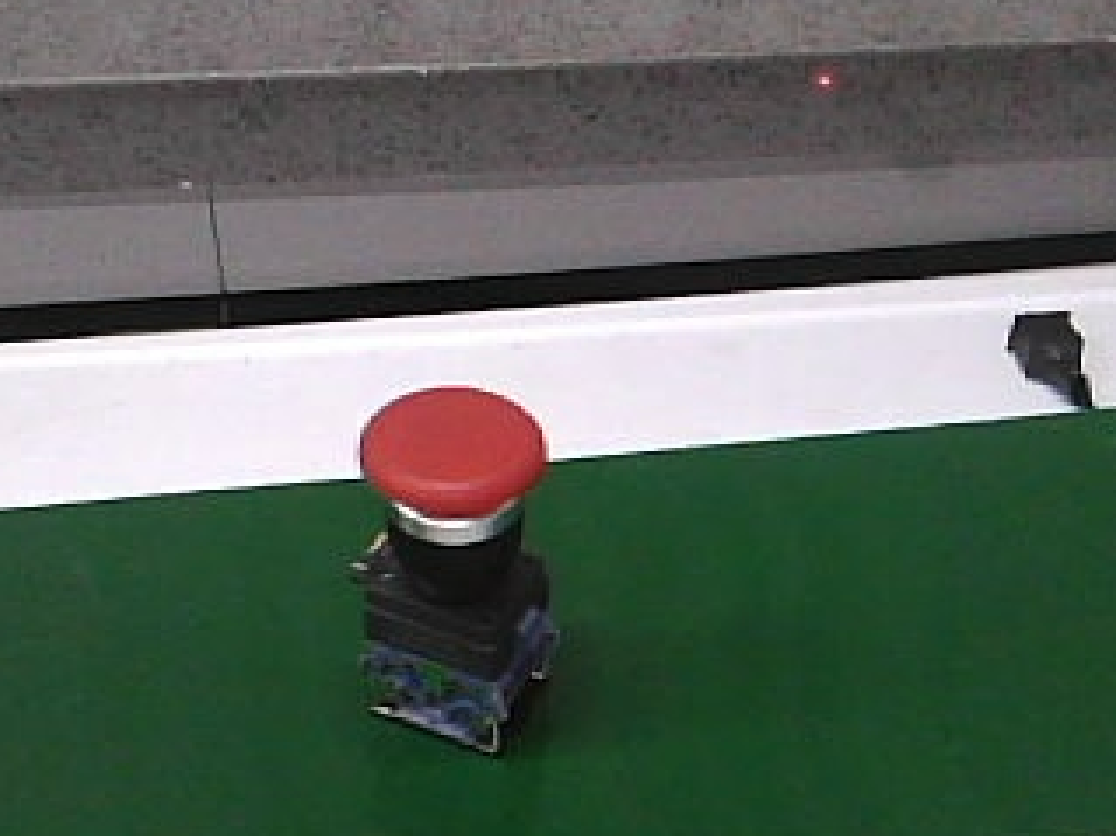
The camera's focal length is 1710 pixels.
Q1. Check whether the width of the red button is under 2 in.
A1. Yes

